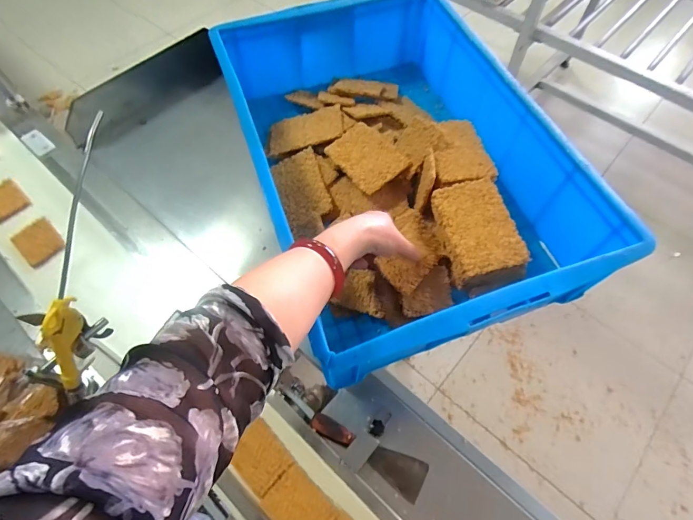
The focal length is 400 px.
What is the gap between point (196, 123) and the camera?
36.90 inches

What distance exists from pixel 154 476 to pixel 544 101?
223.5 cm

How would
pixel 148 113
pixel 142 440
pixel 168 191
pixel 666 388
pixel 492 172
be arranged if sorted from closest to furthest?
pixel 142 440 < pixel 492 172 < pixel 168 191 < pixel 148 113 < pixel 666 388

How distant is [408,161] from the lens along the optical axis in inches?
24.51

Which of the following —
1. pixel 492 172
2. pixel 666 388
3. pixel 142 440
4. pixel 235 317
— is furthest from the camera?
pixel 666 388

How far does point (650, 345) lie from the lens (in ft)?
4.537

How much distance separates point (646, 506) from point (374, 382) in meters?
1.100

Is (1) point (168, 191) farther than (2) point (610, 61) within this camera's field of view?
No

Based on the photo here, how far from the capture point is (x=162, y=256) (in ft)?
2.582

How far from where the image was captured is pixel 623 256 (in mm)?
473

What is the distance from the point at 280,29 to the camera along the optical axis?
0.724 m

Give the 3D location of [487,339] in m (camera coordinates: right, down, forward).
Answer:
(0.491, 0.275, 1.392)

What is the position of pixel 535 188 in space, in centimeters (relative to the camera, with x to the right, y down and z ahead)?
(29.6, -11.2, 62.6)

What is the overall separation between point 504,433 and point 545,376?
9.58 inches

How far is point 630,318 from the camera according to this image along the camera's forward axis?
141.1 cm

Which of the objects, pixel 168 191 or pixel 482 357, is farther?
pixel 482 357

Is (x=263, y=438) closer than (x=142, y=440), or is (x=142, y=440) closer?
(x=142, y=440)

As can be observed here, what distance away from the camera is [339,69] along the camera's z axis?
83.5cm

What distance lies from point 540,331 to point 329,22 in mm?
1184

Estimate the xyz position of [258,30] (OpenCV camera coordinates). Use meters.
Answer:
(-0.157, -0.408, 0.712)

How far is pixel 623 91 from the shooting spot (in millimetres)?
1961

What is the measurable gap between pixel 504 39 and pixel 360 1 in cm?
100.4

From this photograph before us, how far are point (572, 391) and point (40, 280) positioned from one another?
4.840 ft
